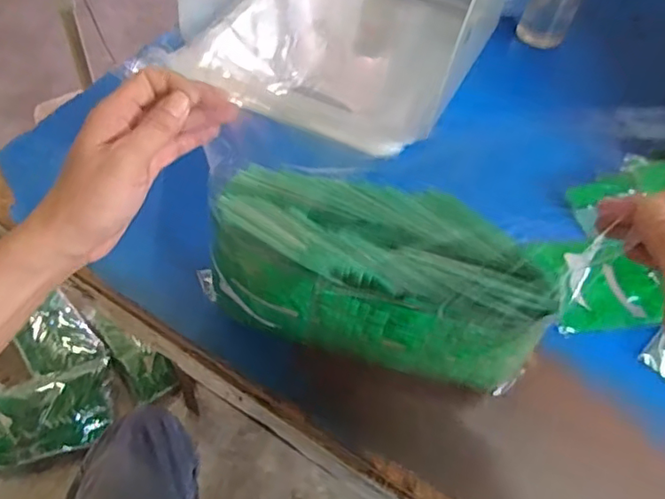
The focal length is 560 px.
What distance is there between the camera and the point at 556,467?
47.9cm

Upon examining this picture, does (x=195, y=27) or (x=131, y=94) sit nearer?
(x=131, y=94)

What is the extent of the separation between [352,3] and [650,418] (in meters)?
0.730

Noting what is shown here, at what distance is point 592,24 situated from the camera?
2.873 ft

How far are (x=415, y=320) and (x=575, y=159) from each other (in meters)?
0.587

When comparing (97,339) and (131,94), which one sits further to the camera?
(97,339)

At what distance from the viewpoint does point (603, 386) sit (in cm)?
51.7

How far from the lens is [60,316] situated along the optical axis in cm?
118.8

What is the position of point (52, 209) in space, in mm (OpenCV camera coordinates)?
(-168, -24, 315)

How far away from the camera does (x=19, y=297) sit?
1.051ft

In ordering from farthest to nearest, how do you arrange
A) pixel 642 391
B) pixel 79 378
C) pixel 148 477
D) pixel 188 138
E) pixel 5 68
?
pixel 5 68 → pixel 79 378 → pixel 148 477 → pixel 642 391 → pixel 188 138

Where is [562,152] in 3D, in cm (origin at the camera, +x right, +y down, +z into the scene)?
(33.9, -15.0, 88.3)

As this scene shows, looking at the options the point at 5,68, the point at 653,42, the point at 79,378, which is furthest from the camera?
the point at 5,68

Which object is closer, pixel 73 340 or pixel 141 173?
pixel 141 173

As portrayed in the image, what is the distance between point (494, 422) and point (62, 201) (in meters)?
0.385

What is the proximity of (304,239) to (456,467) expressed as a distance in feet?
0.750

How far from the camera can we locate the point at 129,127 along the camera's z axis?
0.333 metres

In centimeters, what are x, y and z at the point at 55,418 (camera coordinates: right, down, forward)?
(-54.0, 32.8, 105.4)

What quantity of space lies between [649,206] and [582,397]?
23.4cm

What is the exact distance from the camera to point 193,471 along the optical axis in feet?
2.415

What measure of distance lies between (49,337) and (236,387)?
0.842 m

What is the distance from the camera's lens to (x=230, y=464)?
1.150 m

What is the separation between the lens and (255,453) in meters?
1.157
